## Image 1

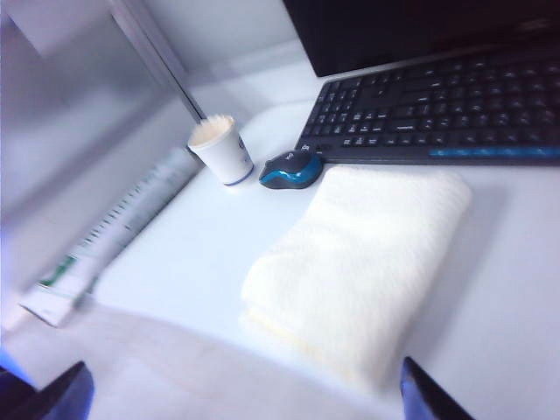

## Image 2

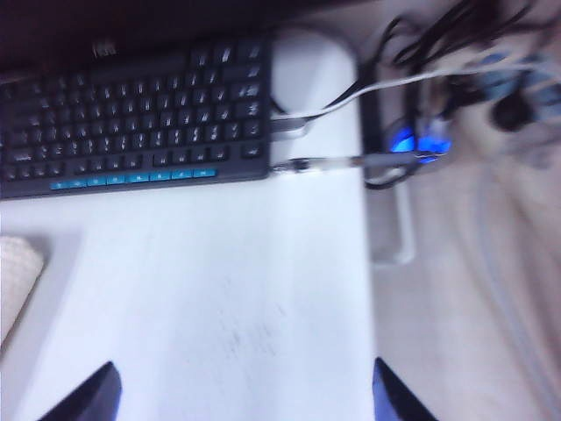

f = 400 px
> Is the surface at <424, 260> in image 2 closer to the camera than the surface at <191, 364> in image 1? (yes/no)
Yes
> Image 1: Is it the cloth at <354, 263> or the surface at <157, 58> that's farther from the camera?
The surface at <157, 58>
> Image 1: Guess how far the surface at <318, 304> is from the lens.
0.324 m
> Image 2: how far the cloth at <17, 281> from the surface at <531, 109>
0.451 m
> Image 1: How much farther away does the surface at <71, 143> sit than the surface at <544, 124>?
0.383 m
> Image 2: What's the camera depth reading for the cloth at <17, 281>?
0.337 m
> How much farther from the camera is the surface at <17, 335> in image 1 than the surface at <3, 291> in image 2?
0.372 m
